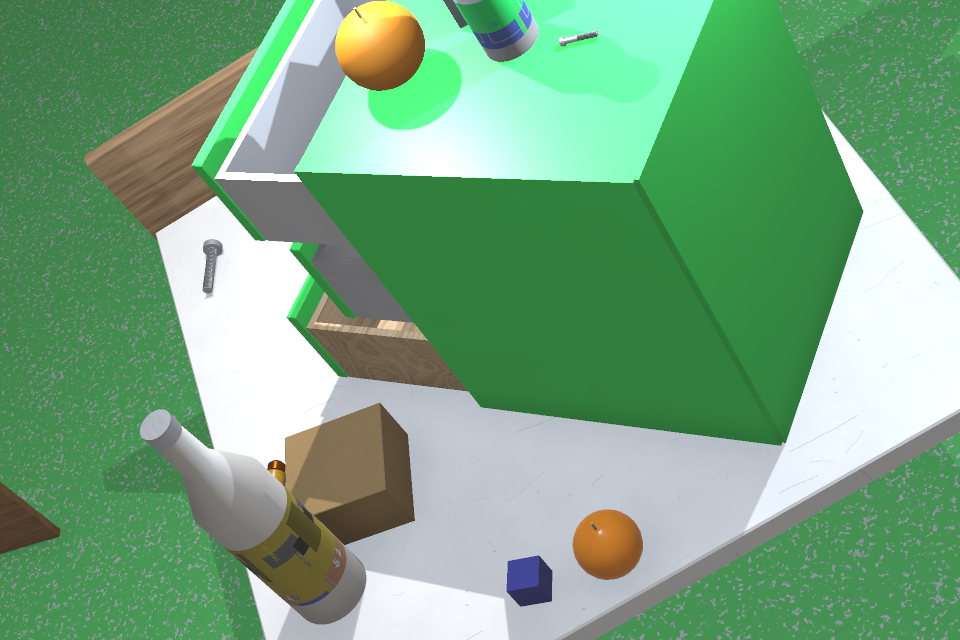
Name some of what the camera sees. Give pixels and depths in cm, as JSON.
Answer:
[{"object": "cube", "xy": [529, 581], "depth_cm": 142.8}]

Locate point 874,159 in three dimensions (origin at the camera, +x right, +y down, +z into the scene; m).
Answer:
(0.605, -0.246, 2.492)

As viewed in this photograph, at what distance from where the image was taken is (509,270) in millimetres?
1353

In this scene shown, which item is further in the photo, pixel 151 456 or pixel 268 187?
pixel 151 456

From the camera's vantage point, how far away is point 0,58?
3.817 metres

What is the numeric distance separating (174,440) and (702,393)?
45.2cm

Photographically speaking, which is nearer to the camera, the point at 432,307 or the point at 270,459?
the point at 432,307

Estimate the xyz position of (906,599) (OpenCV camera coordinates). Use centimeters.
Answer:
(53.8, 35.3, 205.1)

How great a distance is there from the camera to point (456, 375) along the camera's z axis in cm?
157.0

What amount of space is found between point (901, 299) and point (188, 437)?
0.646m

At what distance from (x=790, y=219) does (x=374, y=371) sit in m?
0.481

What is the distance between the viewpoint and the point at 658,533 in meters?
1.437

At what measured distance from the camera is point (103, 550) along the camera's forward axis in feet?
8.922

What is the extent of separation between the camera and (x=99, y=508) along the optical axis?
2.783 meters

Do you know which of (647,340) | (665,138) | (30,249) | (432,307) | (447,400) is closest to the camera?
(665,138)

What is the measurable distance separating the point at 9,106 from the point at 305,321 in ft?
7.456

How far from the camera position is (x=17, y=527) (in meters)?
2.755

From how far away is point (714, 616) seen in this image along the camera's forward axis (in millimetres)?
2154
